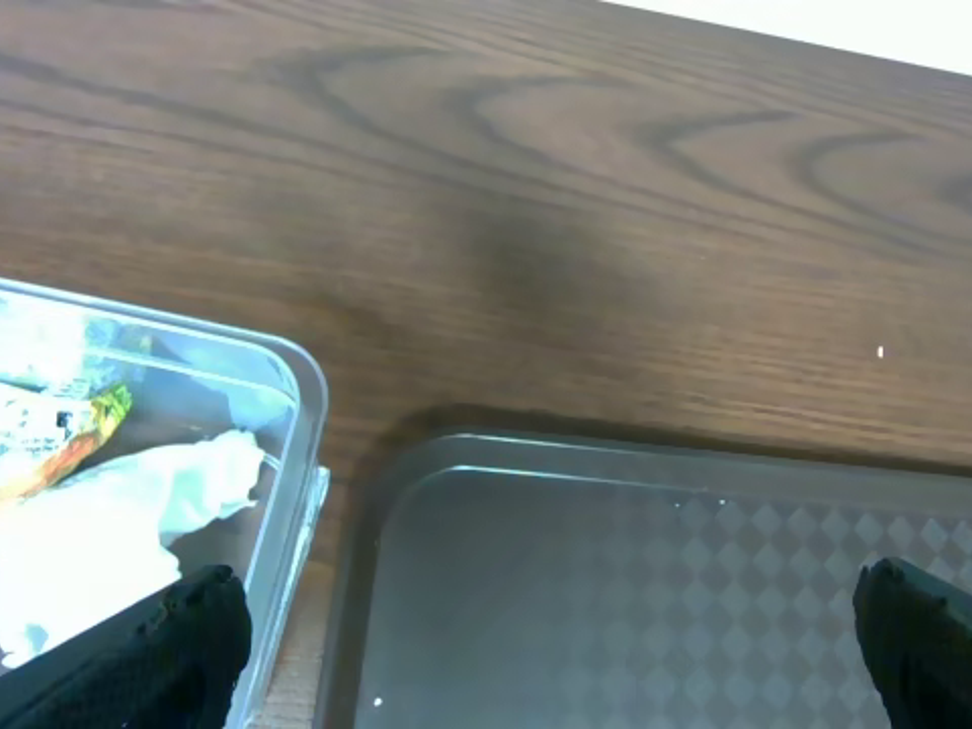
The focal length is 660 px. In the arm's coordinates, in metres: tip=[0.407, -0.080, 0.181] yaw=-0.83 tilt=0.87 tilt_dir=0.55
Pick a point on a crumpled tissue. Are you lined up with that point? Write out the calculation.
Crumpled tissue: pixel (98, 537)
Spot straight below the gripper: (444, 622)
Error right in the picture: about -0.124 m
Error up in the picture: about 0.026 m
Picture right, in the arm's axes = (cos(yaw), sin(yaw)) = (cos(-0.83), sin(-0.83)) = (0.675, -0.738)
Picture up, in the arm's axes = (-sin(yaw), cos(yaw)) = (0.738, 0.675)
Move = error right * picture right + error up * picture up = -0.124 * (0.675, -0.738) + 0.026 * (0.738, 0.675) = (-0.065, 0.109) m
Target = tip + move = (0.407, -0.080) + (-0.065, 0.109) = (0.342, 0.029) m
Distance to move = sqrt((-0.065)^2 + 0.109^2) = 0.127 m
Lined up (within 0.02 m)? 0.127 >= 0.02, so no
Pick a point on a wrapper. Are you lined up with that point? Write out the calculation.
Wrapper: pixel (17, 438)
Spot straight below the gripper: (444, 622)
Error right in the picture: about -0.148 m
Error up in the picture: about 0.054 m
Picture right, in the arm's axes = (cos(yaw), sin(yaw)) = (cos(-0.83), sin(-0.83)) = (0.675, -0.738)
Picture up, in the arm's axes = (-sin(yaw), cos(yaw)) = (0.738, 0.675)
Move = error right * picture right + error up * picture up = -0.148 * (0.675, -0.738) + 0.054 * (0.738, 0.675) = (-0.060, 0.146) m
Target = tip + move = (0.407, -0.080) + (-0.060, 0.146) = (0.347, 0.066) m
Distance to move = sqrt((-0.060)^2 + 0.146^2) = 0.158 m
Lined up (within 0.02 m)? 0.158 >= 0.02, so no
